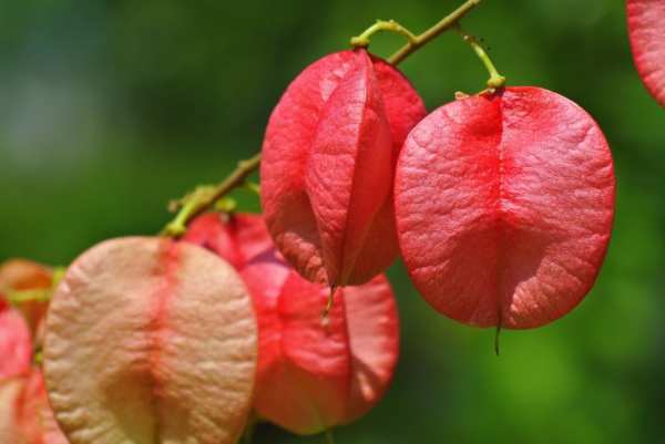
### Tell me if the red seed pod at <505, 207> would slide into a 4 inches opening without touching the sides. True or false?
True

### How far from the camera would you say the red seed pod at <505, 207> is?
Approximately 12.0 inches

